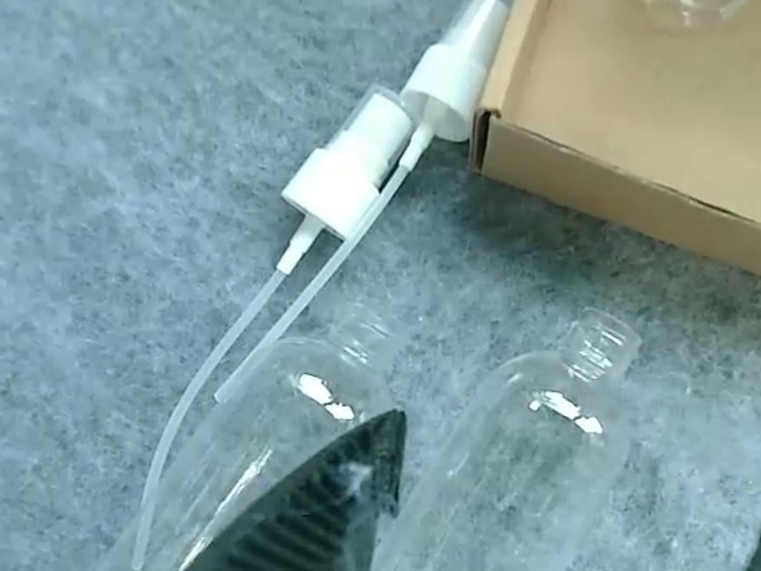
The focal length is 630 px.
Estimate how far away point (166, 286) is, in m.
0.186
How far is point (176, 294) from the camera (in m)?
0.185
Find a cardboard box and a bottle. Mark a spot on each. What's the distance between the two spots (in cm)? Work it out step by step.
Cardboard box: at (739, 142), depth ≈ 19.3 cm
Bottle: at (488, 529), depth ≈ 18.0 cm
Gap across the image ≈ 13.6 cm
Depth gap = 19.3 − 18.0 = 1.3 cm
Distance = √(gap across the image² + depth gap²) = √(13.6² + 1.3²) = 13.7 cm
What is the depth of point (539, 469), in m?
0.182
